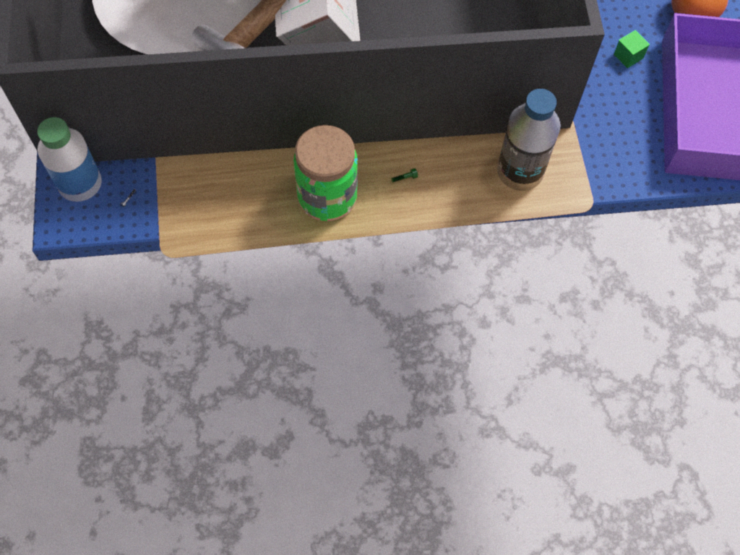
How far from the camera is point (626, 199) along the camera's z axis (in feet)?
3.580

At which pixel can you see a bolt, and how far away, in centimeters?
(406, 175), 108.9 centimeters

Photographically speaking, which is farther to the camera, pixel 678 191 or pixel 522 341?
pixel 522 341

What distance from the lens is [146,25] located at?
117.0 centimetres

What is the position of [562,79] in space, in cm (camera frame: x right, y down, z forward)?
(20.5, -21.0, 103.8)

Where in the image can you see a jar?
(326, 173)

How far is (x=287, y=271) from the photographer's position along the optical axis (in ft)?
6.722

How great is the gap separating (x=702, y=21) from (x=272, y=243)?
1.853 feet

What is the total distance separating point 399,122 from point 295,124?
11.5cm

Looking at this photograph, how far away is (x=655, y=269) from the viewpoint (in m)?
2.063

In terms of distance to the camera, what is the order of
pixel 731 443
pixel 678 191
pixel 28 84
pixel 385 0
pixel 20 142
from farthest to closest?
pixel 20 142
pixel 731 443
pixel 385 0
pixel 678 191
pixel 28 84

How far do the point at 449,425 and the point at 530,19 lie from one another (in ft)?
3.112

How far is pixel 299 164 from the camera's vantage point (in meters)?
0.990

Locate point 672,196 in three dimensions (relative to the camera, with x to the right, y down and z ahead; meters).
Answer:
(0.339, -0.090, 1.094)

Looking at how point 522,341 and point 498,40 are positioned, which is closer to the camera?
point 498,40

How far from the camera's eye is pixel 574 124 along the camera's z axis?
1131mm

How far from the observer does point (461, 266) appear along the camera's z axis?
2.059 meters

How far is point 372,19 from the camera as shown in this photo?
3.884ft

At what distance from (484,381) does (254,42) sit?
99.8 cm
